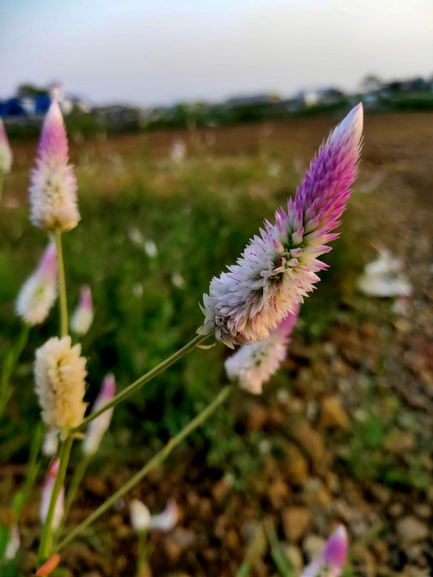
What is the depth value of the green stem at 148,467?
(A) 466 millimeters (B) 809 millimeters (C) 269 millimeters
C
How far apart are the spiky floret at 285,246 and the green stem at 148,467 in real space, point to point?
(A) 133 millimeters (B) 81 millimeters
A
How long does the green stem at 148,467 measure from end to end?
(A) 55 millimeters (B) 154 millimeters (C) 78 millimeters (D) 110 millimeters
D
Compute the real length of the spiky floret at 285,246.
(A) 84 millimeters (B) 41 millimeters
A
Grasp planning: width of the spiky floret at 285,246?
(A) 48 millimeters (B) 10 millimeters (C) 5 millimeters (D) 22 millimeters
D
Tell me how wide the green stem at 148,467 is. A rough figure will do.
3 millimeters
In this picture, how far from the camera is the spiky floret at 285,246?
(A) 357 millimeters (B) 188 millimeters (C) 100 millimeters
B
